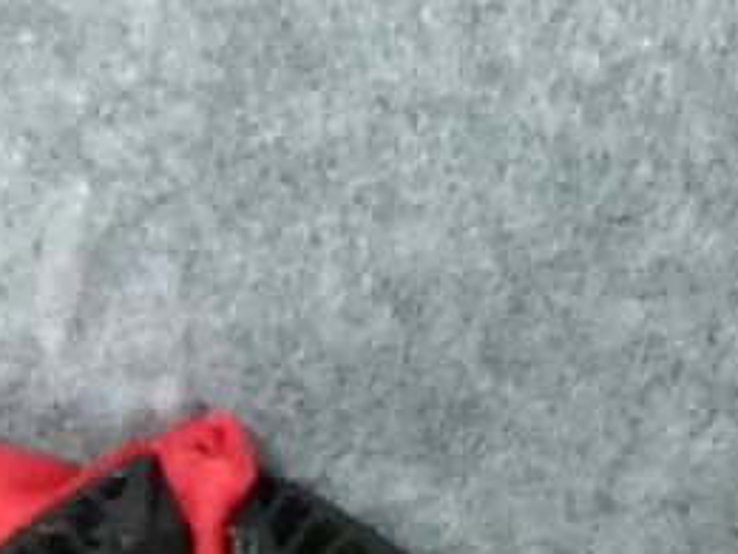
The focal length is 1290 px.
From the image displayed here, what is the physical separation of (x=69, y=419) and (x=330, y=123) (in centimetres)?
3.7

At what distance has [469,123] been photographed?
0.403 ft

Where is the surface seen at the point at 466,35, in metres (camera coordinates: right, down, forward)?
(0.009, -0.022, 0.122)

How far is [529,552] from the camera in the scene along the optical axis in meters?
0.130

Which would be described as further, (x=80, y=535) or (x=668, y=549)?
(x=668, y=549)

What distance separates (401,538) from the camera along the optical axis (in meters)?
0.128

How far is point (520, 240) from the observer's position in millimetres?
125

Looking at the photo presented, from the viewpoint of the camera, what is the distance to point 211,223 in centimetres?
12.1

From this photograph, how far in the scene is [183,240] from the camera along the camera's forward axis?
12.0 cm

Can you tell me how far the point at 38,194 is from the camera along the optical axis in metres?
0.118

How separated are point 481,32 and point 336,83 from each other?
14 mm

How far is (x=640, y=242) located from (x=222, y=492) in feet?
0.154

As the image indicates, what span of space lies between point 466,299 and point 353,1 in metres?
0.030

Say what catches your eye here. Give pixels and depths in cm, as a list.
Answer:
- red shirt [208,441]: 11.9 cm

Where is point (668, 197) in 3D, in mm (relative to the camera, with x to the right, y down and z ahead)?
(29, -8, 127)

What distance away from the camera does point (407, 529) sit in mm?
128
